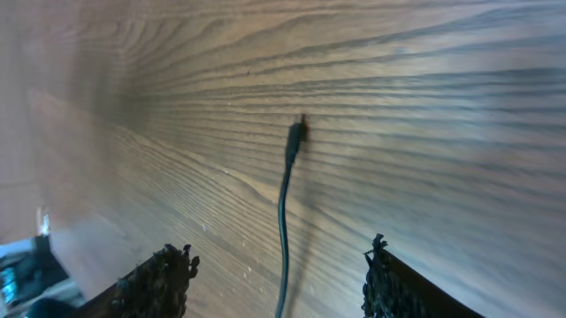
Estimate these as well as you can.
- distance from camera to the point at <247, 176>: 9.2in.
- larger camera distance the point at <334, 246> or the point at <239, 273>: The point at <239, 273>.
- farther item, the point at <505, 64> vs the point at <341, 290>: The point at <341, 290>.
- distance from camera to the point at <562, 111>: 4.5in.
